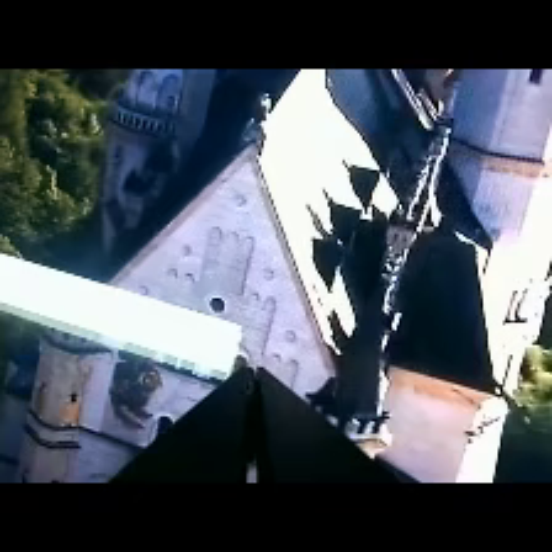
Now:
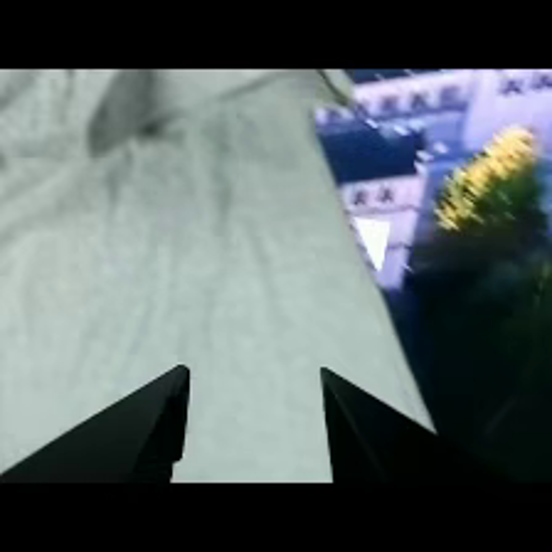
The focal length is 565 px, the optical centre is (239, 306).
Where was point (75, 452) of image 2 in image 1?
on the gripper
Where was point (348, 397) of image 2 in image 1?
on the gripper
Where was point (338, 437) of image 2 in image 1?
on the gripper
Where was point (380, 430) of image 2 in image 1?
on the gripper
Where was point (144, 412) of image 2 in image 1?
on the gripper
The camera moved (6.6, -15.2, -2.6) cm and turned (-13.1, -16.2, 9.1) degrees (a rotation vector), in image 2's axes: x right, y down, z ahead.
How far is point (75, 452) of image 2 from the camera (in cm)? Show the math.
In image 1: it moves with the camera, so can't triangulate
Depth by eye ≈ 12.7 cm
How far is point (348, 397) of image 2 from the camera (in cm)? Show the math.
In image 1: it moves with the camera, so can't triangulate
Depth by eye ≈ 16.7 cm
